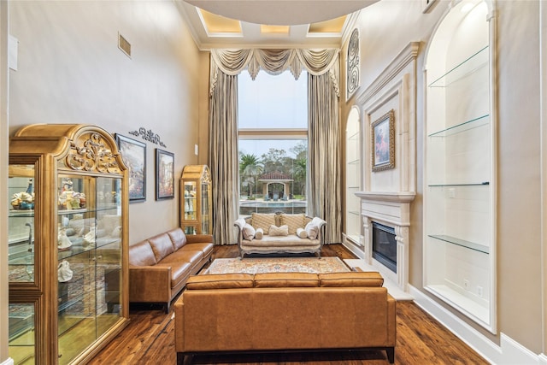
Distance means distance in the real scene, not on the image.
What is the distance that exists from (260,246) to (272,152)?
111 inches

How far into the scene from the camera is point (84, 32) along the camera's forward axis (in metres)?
2.61

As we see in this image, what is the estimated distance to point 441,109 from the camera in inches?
115

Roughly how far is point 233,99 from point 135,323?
17.0 feet

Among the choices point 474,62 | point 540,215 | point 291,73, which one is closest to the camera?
point 540,215

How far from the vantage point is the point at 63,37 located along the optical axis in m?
2.35

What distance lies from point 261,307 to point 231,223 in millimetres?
4542

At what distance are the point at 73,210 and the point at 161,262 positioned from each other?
5.65ft

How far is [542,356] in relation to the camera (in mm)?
1672

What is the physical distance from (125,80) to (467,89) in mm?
3997

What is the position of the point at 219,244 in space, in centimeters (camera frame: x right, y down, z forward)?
(-135, 153, 634)

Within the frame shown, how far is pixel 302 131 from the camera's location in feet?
22.0

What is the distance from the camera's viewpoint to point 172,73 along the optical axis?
15.8ft

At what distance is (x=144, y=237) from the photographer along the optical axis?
3.77 m

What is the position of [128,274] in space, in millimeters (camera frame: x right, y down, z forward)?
(-1537, 979, 2711)

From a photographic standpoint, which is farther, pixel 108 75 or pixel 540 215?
pixel 108 75

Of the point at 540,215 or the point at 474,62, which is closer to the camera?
the point at 540,215

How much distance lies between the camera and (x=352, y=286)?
2043 mm

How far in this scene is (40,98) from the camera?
211 centimetres

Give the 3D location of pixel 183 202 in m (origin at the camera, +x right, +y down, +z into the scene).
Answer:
(-1.86, 0.41, 5.27)

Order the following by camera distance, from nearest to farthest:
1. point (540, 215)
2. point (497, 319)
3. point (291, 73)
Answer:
point (540, 215), point (497, 319), point (291, 73)

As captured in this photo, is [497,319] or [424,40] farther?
[424,40]

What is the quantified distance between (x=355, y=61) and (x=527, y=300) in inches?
194
